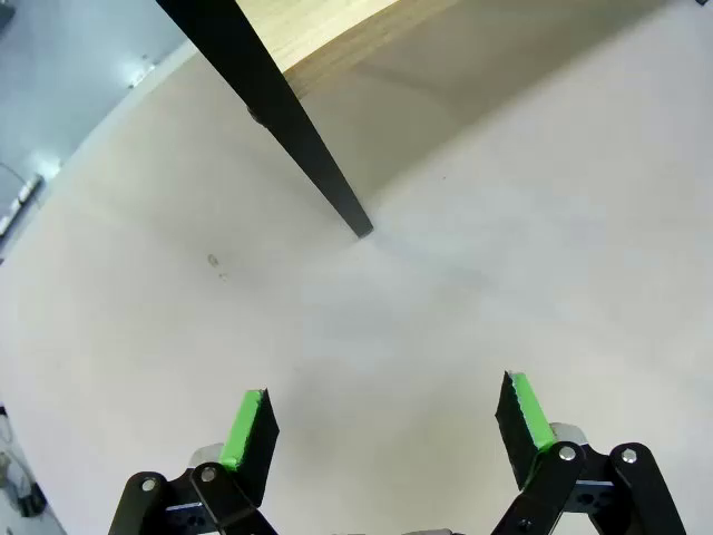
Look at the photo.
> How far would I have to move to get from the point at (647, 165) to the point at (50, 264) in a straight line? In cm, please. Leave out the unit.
50.6
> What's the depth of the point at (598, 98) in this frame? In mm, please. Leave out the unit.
245
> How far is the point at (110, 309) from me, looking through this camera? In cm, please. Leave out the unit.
27.6
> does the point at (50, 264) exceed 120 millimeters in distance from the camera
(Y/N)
Y.
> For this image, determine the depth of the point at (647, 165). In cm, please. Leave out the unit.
23.7
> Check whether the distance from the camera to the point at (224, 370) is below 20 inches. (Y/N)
Y.
